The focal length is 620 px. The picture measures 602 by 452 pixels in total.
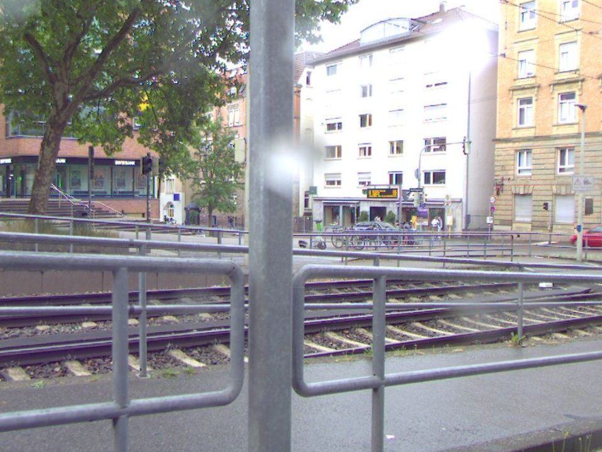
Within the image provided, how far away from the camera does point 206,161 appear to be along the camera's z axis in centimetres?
4882

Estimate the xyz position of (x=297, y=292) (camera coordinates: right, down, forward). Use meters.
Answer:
(-0.10, 1.14, 11.29)

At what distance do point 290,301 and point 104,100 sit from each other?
16472 mm

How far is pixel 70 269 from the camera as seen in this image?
1080 centimetres

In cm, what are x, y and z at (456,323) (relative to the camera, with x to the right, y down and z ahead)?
(239, 148, 1050)

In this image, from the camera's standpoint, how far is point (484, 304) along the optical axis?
40.5ft

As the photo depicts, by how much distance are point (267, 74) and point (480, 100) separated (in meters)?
58.9

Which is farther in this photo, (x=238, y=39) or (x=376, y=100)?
(x=376, y=100)

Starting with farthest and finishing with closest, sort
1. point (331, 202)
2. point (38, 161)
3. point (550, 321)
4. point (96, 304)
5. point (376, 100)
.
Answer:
point (331, 202), point (376, 100), point (38, 161), point (550, 321), point (96, 304)

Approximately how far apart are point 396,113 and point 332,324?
52982mm

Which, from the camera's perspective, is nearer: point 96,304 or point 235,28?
point 235,28

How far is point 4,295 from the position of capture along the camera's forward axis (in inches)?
353

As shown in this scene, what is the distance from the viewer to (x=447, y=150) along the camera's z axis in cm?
5688

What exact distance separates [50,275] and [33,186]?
8.15 meters

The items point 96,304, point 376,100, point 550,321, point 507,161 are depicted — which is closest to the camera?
point 96,304

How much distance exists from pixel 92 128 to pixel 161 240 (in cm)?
2277

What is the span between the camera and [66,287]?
10.8m

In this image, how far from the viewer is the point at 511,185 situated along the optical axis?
5273cm

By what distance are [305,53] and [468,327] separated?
24.8 ft

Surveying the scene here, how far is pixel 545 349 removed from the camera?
713 centimetres

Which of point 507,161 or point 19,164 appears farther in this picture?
point 507,161

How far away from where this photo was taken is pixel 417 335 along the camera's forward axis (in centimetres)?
841

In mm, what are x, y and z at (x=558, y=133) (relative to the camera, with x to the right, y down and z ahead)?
(18494, -6596, 50010)
